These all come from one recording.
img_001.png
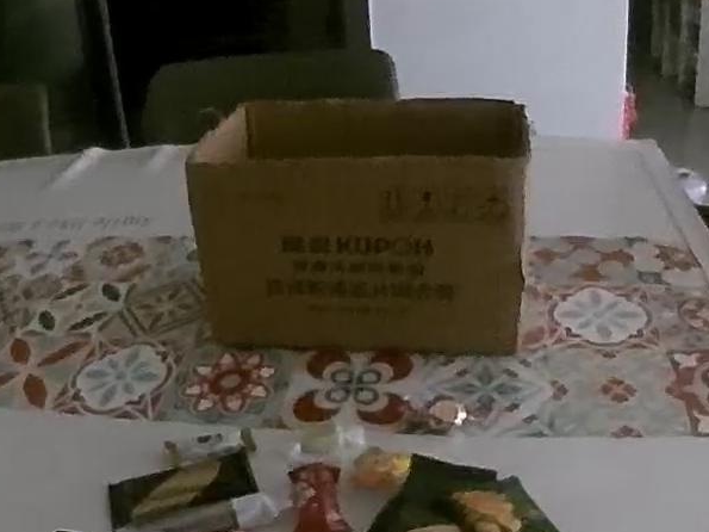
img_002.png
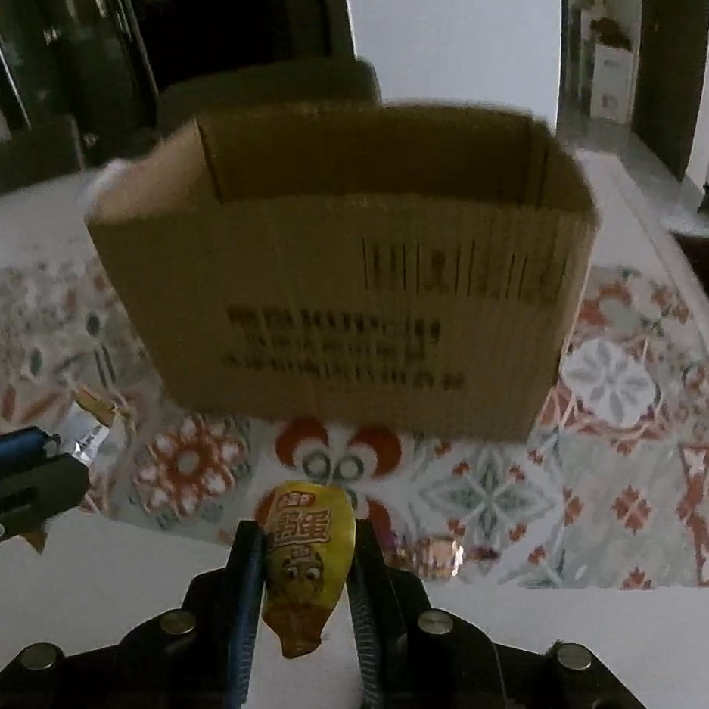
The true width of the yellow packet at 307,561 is 1.8 cm.
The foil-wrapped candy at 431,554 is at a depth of 21.1 cm.
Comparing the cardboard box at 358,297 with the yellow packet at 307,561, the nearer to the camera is the yellow packet.
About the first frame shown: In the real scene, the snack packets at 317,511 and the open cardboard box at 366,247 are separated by 18.3 cm, point to point.
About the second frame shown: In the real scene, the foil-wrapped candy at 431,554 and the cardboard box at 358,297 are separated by 12.5 cm, point to point.
